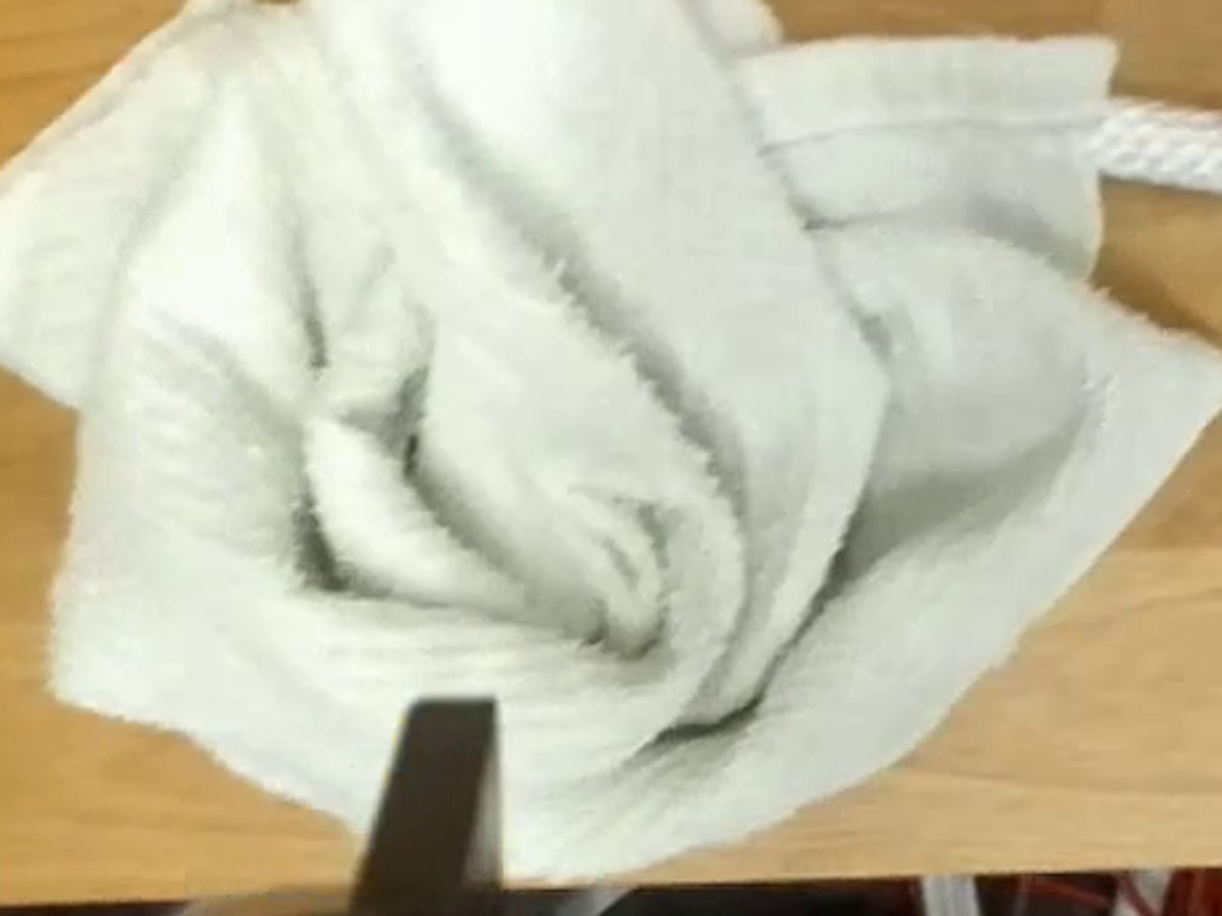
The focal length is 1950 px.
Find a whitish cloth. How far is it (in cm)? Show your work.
Location: (573, 307)
Edge pixels: (170, 17), (968, 693)
Size in pixels = √((968 − 170)² + (693 − 17)²) = 1046 px
Real size ≈ 18.7 cm
Distance = focal length × real size / size in pixels = 1950 × 18.7 / 1046 = 34.9 cm
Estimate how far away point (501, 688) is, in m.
0.34
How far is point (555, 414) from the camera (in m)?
0.33
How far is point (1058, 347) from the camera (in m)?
0.34
